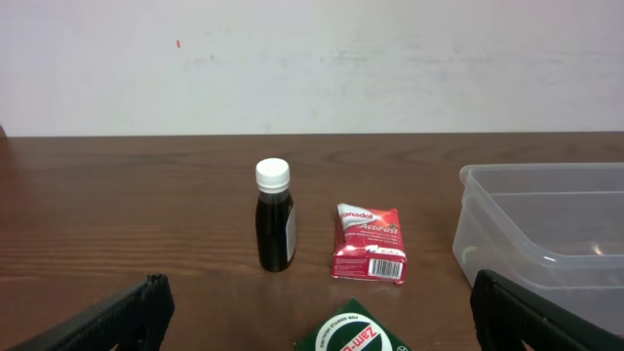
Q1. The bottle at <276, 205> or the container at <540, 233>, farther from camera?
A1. The container is further away.

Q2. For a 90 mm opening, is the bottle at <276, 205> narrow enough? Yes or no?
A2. Yes

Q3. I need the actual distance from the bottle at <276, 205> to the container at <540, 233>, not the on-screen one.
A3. Just about 284 mm.

